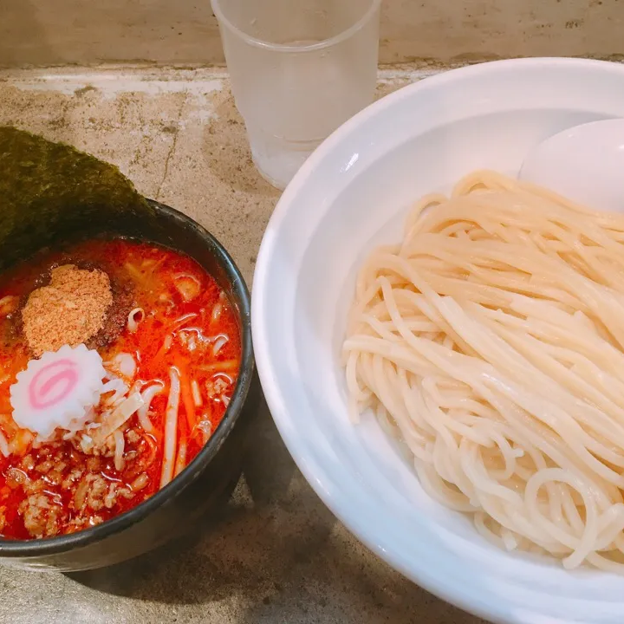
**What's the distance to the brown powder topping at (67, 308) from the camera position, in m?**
Approximately 0.354 meters.

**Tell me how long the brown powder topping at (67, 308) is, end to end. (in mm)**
Approximately 40 millimeters.

